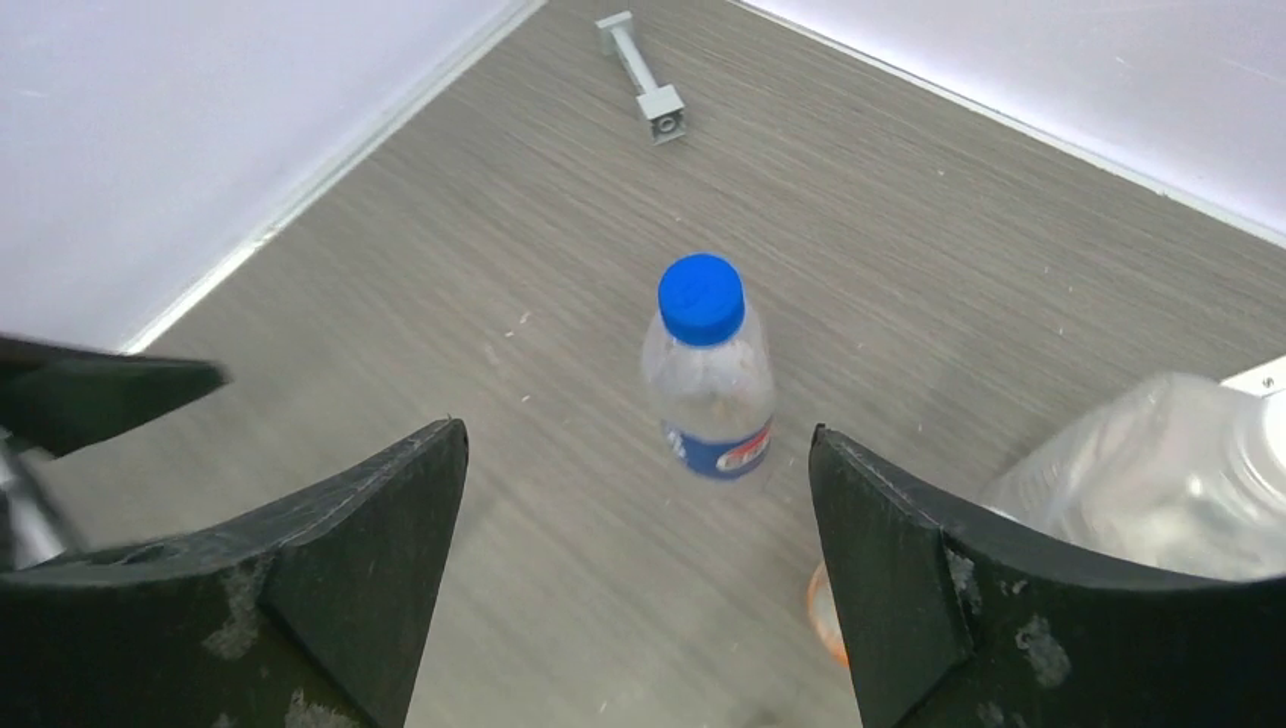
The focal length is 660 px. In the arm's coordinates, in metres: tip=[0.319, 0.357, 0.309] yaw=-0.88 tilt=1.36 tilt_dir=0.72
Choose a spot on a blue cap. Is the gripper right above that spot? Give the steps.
Blue cap: pixel (698, 288)
Going straight down, the gripper lands at: (705, 606)
Error right in the picture ≈ 0.014 m
Error up in the picture ≈ 0.078 m
Picture right, in the arm's axes = (cos(yaw), sin(yaw)) = (cos(-0.88), sin(-0.88)) = (0.637, -0.771)
Picture up, in the arm's axes = (-sin(yaw), cos(yaw)) = (0.771, 0.637)
Move = error right × picture right + error up × picture up = 0.014 × (0.637, -0.771) + 0.078 × (0.771, 0.637) = (0.069, 0.039) m
Target = tip + move = (0.319, 0.357) + (0.069, 0.039) = (0.388, 0.396) m
Length of the move = √(0.069² + 0.039²) = 0.079 m
Lined up (within 0.02 m)? 0.079 ≥ 0.02, so no
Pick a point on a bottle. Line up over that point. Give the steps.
Bottle: pixel (707, 372)
Going straight down, the gripper lands at: (705, 606)
Error right in the picture ≈ 0.014 m
Error up in the picture ≈ 0.065 m
Picture right, in the arm's axes = (cos(yaw), sin(yaw)) = (cos(-0.88), sin(-0.88)) = (0.637, -0.771)
Picture up, in the arm's axes = (-sin(yaw), cos(yaw)) = (0.771, 0.637)
Move = error right × picture right + error up × picture up = 0.014 × (0.637, -0.771) + 0.065 × (0.771, 0.637) = (0.059, 0.031) m
Target = tip + move = (0.319, 0.357) + (0.059, 0.031) = (0.378, 0.388) m
Length of the move = √(0.059² + 0.031²) = 0.067 m
Already lined up (within 0.02 m)? 0.067 ≥ 0.02, so no
